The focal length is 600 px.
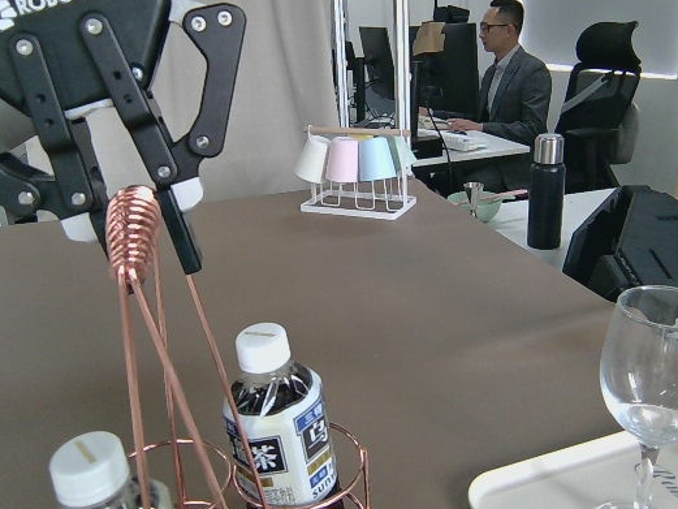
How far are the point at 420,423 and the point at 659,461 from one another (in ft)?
0.71

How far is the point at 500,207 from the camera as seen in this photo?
158.1cm

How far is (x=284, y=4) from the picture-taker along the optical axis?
1894 mm

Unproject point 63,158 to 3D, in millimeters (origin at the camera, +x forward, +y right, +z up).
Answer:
(223, -102, 36)

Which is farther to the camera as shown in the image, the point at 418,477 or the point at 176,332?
the point at 176,332

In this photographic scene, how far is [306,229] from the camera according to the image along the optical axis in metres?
1.21

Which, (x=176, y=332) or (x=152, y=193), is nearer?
(x=152, y=193)

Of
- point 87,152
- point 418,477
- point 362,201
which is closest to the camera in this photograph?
point 87,152

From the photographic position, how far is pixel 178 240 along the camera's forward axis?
0.792 ft

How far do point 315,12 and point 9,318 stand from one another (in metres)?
1.40

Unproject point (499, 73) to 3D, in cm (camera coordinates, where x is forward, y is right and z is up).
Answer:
(286.1, 77.0, 87.1)

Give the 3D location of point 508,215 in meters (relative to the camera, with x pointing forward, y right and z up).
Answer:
(1.530, 0.432, 0.100)

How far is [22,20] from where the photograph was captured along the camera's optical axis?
0.21 meters

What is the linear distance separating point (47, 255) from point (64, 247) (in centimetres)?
4.1

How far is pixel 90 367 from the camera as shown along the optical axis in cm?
76.0

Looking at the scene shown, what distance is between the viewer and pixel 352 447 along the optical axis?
0.59 meters

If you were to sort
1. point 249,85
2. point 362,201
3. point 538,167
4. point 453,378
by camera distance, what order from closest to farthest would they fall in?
point 453,378, point 538,167, point 362,201, point 249,85

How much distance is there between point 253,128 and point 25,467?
1.55 metres

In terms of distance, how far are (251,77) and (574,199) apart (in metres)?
1.07

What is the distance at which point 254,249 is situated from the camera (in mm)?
1122

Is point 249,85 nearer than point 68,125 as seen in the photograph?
No

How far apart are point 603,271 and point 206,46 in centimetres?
79.5

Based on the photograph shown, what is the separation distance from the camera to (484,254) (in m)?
1.03
